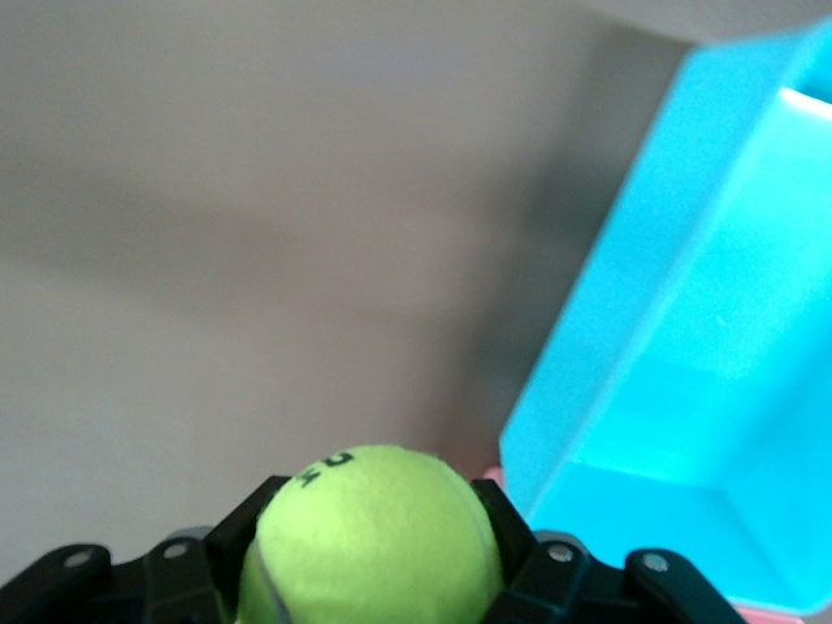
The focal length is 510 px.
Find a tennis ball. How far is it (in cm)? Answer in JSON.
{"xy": [376, 540], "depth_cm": 10.6}
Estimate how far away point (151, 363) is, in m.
0.348
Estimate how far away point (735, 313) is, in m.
0.346
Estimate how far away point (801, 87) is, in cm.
27.1
